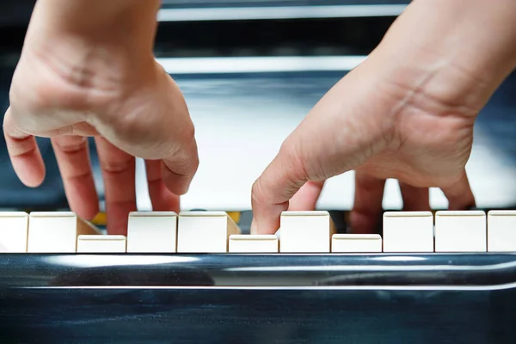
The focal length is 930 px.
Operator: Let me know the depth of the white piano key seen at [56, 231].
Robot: It's roughly 42.9 centimetres from the lens.
